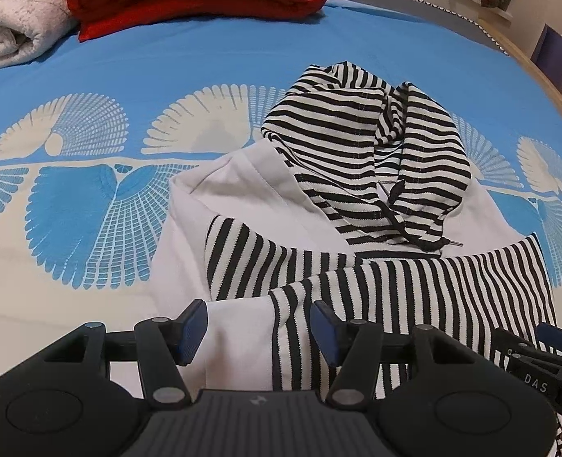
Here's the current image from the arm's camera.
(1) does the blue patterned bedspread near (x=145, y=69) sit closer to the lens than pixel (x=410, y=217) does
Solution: No.
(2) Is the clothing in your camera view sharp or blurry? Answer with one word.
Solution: Sharp
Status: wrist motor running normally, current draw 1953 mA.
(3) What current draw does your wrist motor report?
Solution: 1953 mA
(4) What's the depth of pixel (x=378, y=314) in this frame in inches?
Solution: 9.4 inches.
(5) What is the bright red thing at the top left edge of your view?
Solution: It is a piece of red fabric, partly cut off by the edge of the picture.
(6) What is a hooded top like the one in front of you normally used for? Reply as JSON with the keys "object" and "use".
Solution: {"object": "hooded top", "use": "worn on the upper body for warmth, with a hood to cover the head"}
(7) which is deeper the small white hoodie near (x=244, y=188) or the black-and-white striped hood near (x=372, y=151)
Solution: The black-and-white striped hood.
